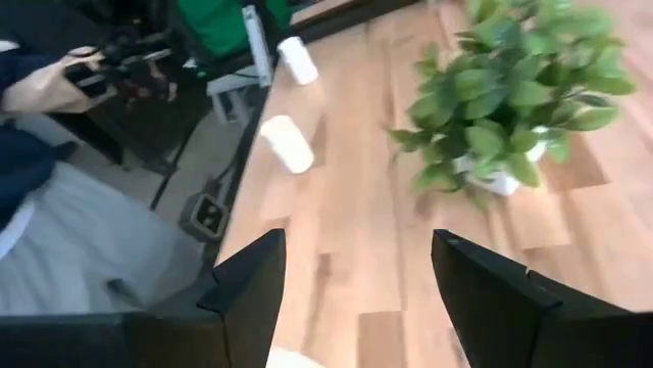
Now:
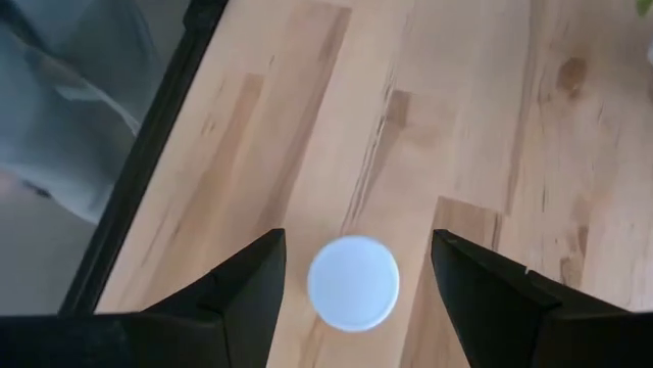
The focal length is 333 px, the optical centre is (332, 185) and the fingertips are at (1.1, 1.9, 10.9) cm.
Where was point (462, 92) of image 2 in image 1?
[359, 242]
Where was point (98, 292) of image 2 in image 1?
out of view
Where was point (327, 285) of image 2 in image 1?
out of view
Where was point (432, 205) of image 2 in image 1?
[355, 322]
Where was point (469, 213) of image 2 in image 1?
[379, 319]
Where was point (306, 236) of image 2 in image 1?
out of view
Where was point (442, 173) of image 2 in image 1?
[357, 297]
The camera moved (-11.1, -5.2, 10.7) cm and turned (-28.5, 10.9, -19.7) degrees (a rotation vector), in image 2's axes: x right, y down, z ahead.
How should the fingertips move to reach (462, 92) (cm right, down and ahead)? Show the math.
Match in image 1: (359, 242)
Lens distortion: small
Corrected for the turn = (359, 242) rotated by (28.5, -10.9, 19.7) degrees = (303, 69)
Shift in x = 303 - 462 = -159 px
Pixels from centre = 303 - 332 = -29 px
Depth = (focal length * move right - pixels from centre * move ahead) / shift = (333 * (-11.1) - (-29) * 10.7) / (-159) = (-3696.3 - (-310.3)) / (-159) = -3386 / (-159) = 21.3 cm
Right of the camera = (x - centre x) * depth / focal length = (462 - 332) * 21.3 / 333 = 8.3 cm
Down from the camera = (y - centre y) * depth / focal length = (92 - 185) * 21.3 / 333 = -5.9 cm
From the fingertips = (right, down, depth) - fingertips = (8.3, -5.9, 21.3) - (1.1, 1.9, 10.9) = (7.2, -7.8, 10.4) cm
Between the fingers? no
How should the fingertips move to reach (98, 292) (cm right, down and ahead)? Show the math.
Match in image 1: out of view, so can't triangulate
Estimated depth: about 19.0 cm
Right of the camera: about -13.6 cm
Down from the camera: about 6.2 cm
From the fingertips = (right, down, depth) - fingertips = (-13.6, 6.2, 19.0) - (1.1, 1.9, 10.9) = (-14.7, 4.3, 8.1) cm
Between the fingers? no
